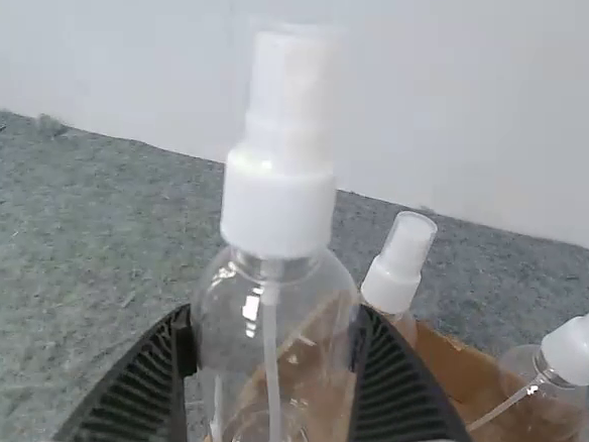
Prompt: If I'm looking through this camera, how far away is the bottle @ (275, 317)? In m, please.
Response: It's 0.112 m away.

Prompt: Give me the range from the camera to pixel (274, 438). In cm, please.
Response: Around 13.5 cm.

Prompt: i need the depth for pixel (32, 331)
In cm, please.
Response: 35.7 cm, roughly.

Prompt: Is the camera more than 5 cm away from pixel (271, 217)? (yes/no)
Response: Yes

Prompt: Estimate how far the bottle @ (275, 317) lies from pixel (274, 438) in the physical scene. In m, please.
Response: It comes to 0.047 m.

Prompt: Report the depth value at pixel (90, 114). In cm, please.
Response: Estimated at 59.4 cm.

